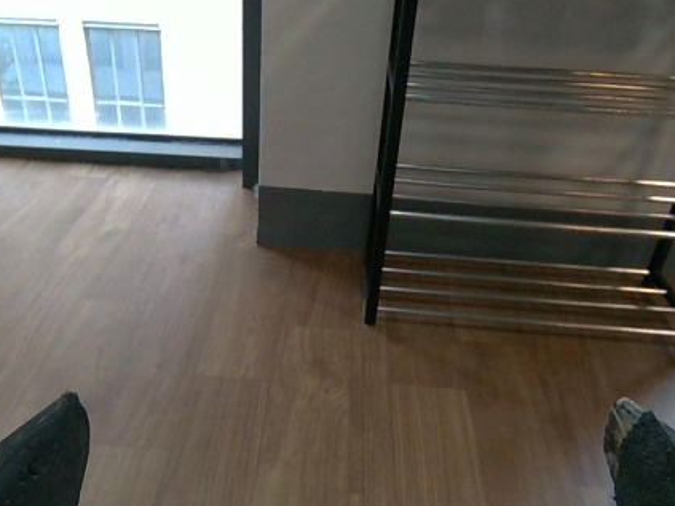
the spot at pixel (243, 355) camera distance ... 90.1 cm
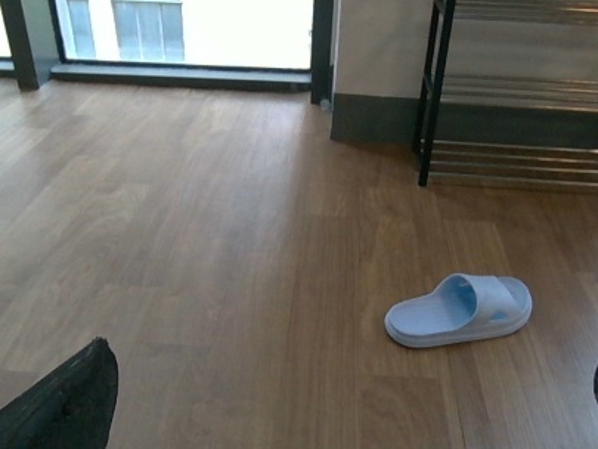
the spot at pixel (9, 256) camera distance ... 99.3 cm
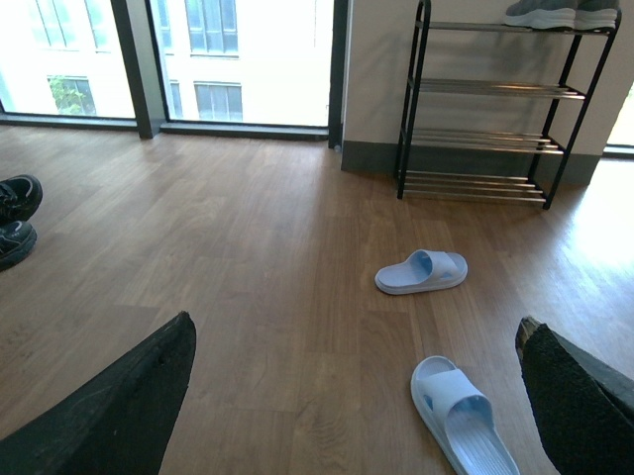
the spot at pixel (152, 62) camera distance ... 180.6 cm
